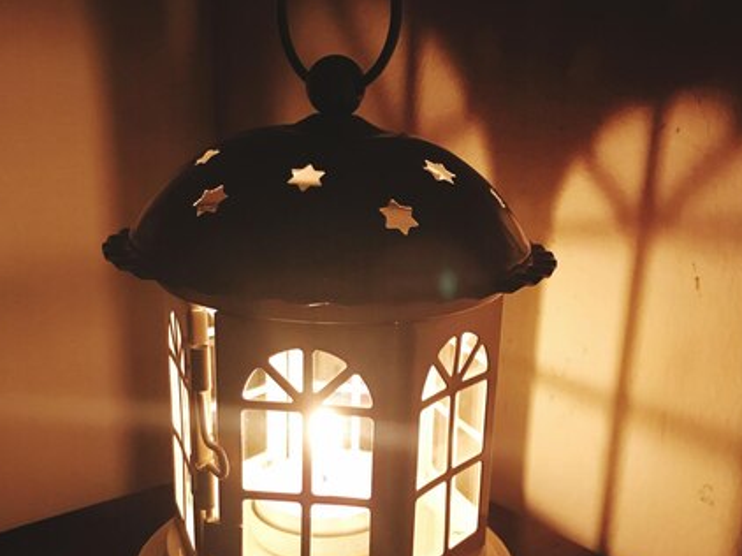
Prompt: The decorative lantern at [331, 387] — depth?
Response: 0.337 metres

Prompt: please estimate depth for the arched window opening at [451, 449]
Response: 0.361 metres

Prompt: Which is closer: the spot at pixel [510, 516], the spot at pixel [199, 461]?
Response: The spot at pixel [199, 461]

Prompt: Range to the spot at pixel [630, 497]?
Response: 0.405 metres

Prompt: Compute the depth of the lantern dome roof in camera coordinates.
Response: 0.318 metres

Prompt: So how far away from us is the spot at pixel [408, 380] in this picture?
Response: 0.337 metres

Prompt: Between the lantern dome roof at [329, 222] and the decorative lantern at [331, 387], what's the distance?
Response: 0.047 metres

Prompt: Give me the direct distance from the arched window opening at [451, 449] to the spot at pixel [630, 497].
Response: 0.077 metres

